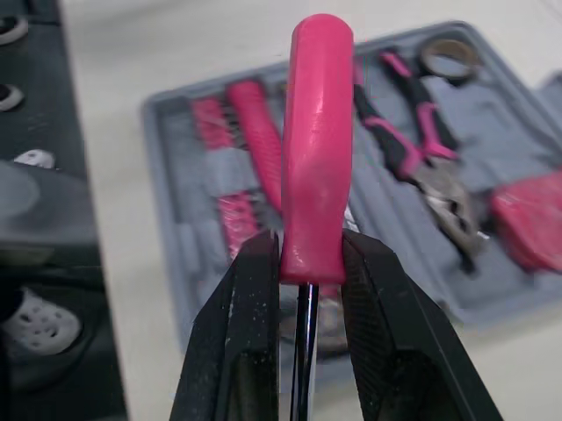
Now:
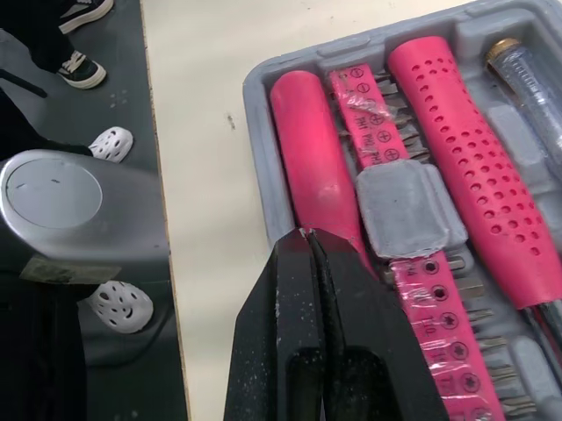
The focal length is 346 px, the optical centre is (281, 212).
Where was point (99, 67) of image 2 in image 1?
[14, 91]
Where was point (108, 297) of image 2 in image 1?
[29, 320]
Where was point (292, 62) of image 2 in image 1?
[170, 95]
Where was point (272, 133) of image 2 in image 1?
[158, 136]
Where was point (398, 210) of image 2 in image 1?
[224, 173]
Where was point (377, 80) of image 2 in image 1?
[220, 106]
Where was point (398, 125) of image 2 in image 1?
[231, 131]
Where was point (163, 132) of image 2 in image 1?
[89, 139]
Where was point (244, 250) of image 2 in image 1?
[143, 204]
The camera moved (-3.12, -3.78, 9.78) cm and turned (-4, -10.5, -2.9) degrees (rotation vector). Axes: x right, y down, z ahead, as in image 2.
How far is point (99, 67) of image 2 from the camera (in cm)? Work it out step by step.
Match in image 1: (14, 91)
Lens distortion: small
Without the rotation = (14, 91) rotated by (4, 10.5, 2.9) degrees = (104, 68)
Parallax in x = 104 − 99 = 5 px, too small to triangulate
Depth ≈ 120.8 cm
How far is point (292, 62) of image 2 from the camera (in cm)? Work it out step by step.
Match in image 1: (170, 95)
Lens distortion: small
Without the rotation = (170, 95) rotated by (4, 10.5, 2.9) degrees = (241, 69)
Parallax in x = 241 − 292 = -51 px
Pixels from centre = 241 − 281 = -40 px
Depth = (focal length × move right − pixels from centre × move ahead) / parallax = (346 × (-3.12) − (-40) × 9.78) / (-51) = (-1079.52 − (-391.2)) / (-51) = -688.32 / (-51) = 13.5 cm
